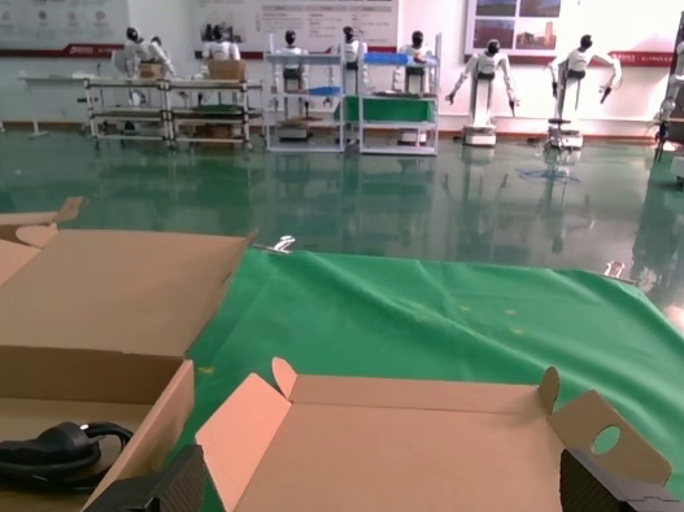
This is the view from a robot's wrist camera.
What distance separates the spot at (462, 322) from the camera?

60 cm

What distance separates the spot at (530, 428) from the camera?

40 cm

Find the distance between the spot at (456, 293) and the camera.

68 cm

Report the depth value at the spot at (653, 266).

249 cm

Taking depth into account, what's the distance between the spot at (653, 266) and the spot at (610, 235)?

44 cm

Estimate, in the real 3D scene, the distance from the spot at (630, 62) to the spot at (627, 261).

299 cm

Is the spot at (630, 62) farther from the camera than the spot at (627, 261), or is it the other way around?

the spot at (630, 62)

